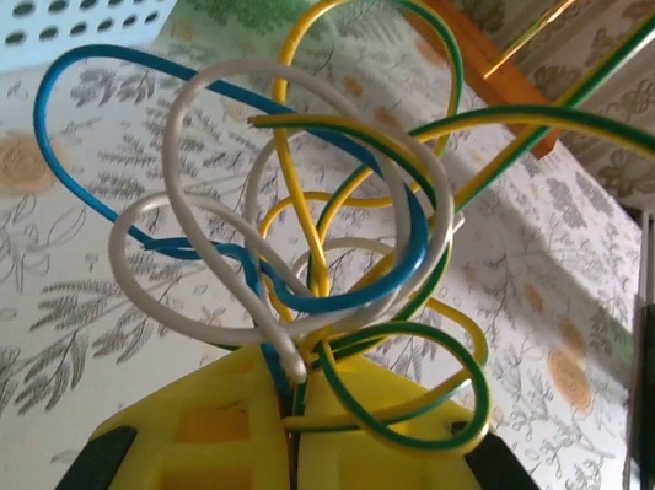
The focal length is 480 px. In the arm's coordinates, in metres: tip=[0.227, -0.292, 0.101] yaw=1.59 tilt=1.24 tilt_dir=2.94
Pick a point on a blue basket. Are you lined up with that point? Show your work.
Blue basket: pixel (35, 11)
Going straight down, the gripper lands at: (293, 371)
Gap right in the picture ≈ -0.084 m
Gap up in the picture ≈ 0.138 m
Picture right, in the arm's axes = (cos(yaw), sin(yaw)) = (cos(1.59), sin(1.59)) = (-0.019, 1.000)
Picture up, in the arm's axes = (-sin(yaw), cos(yaw)) = (-1.000, -0.019)
Move = gap right × picture right + gap up × picture up = -0.084 × (-0.019, 1.000) + 0.138 × (-1.000, -0.019) = (-0.136, -0.087) m
Target = tip + move = (0.227, -0.292) + (-0.136, -0.087) = (0.091, -0.379) m
Length of the move = √((-0.136)² + (-0.087)²) = 0.161 m
Lined up (within 0.02 m)? 0.161 ≥ 0.02, so no
